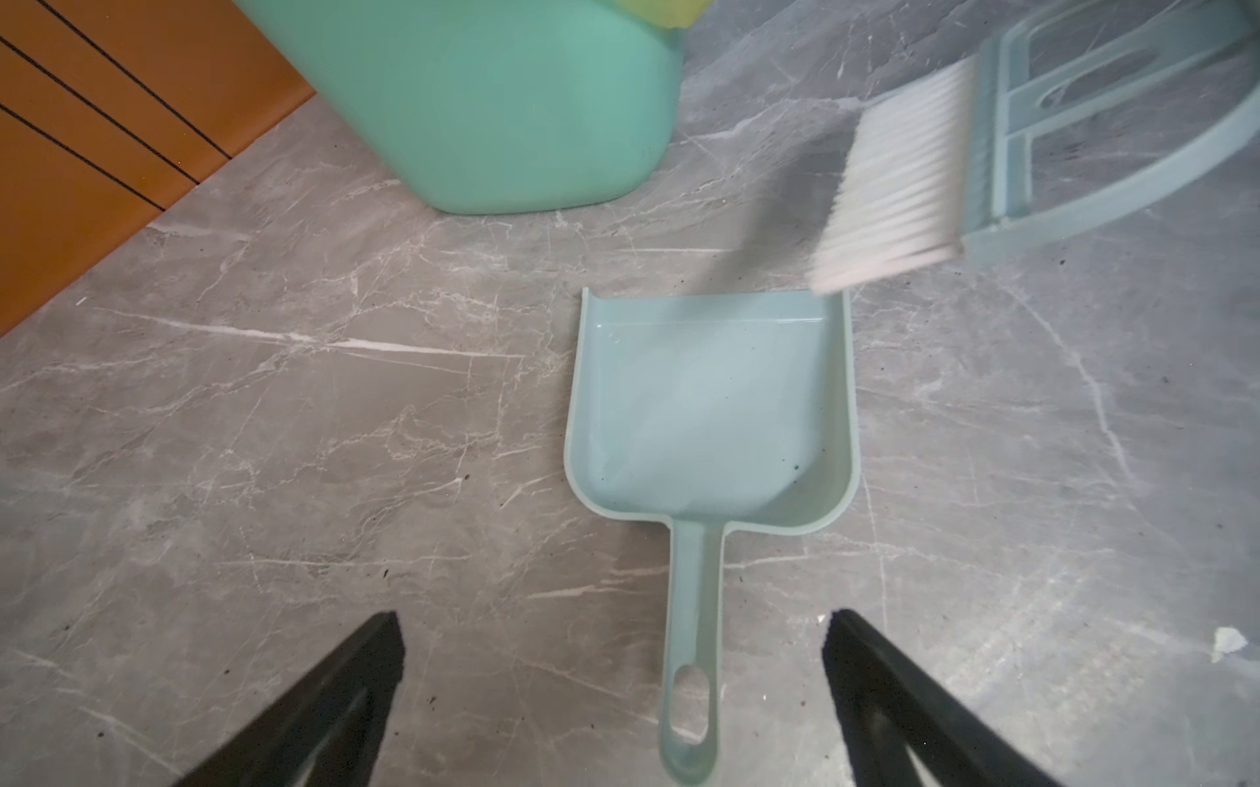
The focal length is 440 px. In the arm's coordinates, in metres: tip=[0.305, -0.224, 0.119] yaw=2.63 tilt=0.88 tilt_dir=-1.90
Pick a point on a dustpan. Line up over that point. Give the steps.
Dustpan: at (709, 402)
Spot straight below the gripper: (662, 611)
Offset right in the image ≈ 0.027 m
Offset up in the image ≈ 0.085 m
Image right, in the arm's axes = (cos(yaw), sin(yaw)) = (cos(2.63), sin(2.63)) = (-0.872, 0.490)
Image up, in the arm's axes = (-sin(yaw), cos(yaw)) = (-0.490, -0.872)
Move = offset right · image right + offset up · image up = 0.027 · (-0.872, 0.490) + 0.085 · (-0.490, -0.872) = (-0.065, -0.061) m
Target = tip + move = (0.305, -0.224) + (-0.065, -0.061) = (0.240, -0.285) m
Length of the move = √((-0.065)² + (-0.061)²) = 0.089 m
Lined up before moving (within 0.02 m)? 0.089 ≥ 0.02, so no
